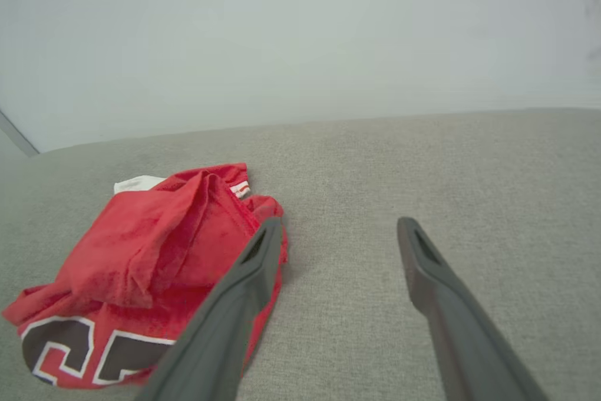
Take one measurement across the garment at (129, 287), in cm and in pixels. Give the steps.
Real size ≈ 23.5 cm
Endpoints: (41, 379), (246, 166)
Size in the image = √((246 − 41)² + (379 − 166)²) = 296 px
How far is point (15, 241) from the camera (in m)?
0.32
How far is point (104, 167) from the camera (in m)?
0.42
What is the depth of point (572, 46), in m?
0.47
